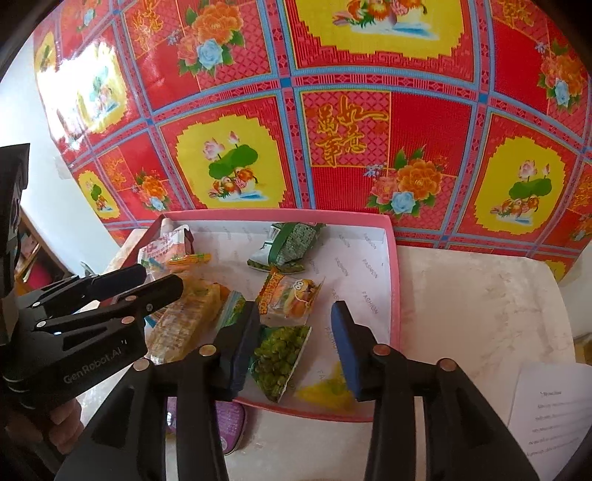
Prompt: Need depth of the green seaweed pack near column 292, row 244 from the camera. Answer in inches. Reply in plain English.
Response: Seen from the camera, the green seaweed pack near column 292, row 244 lies at a depth of 7.8 inches.

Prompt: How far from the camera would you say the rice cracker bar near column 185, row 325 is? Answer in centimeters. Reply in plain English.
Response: From the viewpoint of this photo, the rice cracker bar near column 185, row 325 is 15.0 centimeters away.

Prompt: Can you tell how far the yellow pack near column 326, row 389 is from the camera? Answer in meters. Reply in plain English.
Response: The z-distance from the camera to the yellow pack near column 326, row 389 is 0.136 meters.

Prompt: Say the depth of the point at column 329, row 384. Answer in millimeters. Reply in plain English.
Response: Seen from the camera, the point at column 329, row 384 lies at a depth of 138 millimeters.

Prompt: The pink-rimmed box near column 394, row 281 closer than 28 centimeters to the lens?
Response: yep

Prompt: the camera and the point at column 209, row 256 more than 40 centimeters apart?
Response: nope

